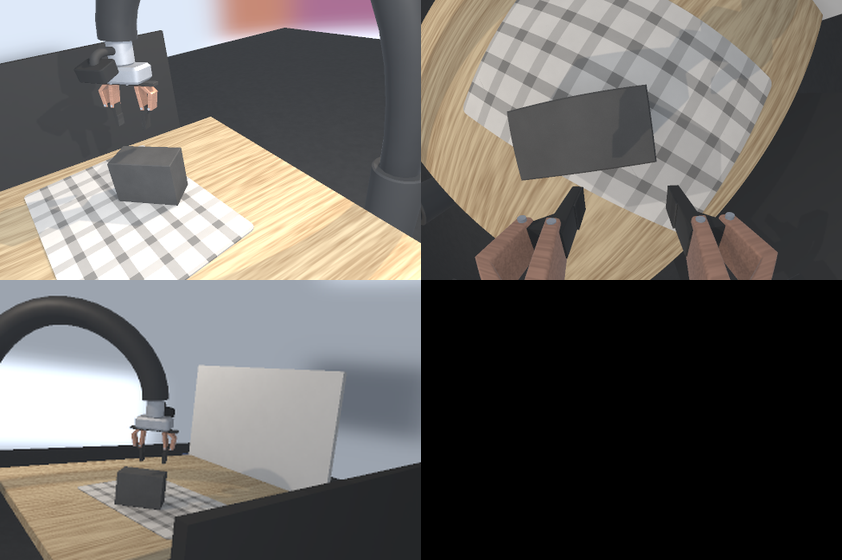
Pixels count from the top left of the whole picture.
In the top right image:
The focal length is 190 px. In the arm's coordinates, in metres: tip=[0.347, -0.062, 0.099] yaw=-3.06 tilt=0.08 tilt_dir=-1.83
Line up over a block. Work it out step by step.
Block: pixel (583, 134)
Going straight down, the gripper lands at: (622, 154)
Error right in the image ~ -0.031 m
Error up in the image ~ 0.037 m
Image right, in the arm's axes = (cos(yaw), sin(yaw)) = (cos(-3.06), sin(-3.06)) = (-0.997, -0.082)
Image up, in the arm's axes = (-sin(yaw), cos(yaw)) = (0.082, -0.997)
Move = error right * image right + error up * image up = -0.031 * (-0.997, -0.082) + 0.037 * (0.082, -0.997) = (0.034, -0.034) m
New position = tip + move = (0.347, -0.062) + (0.034, -0.034) = (0.381, -0.096) m
Distance to move = sqrt(0.034**2 + (-0.034)**2) = 0.048 m
Already lined up (within 0.02 m)? 0.048 >= 0.02, so no
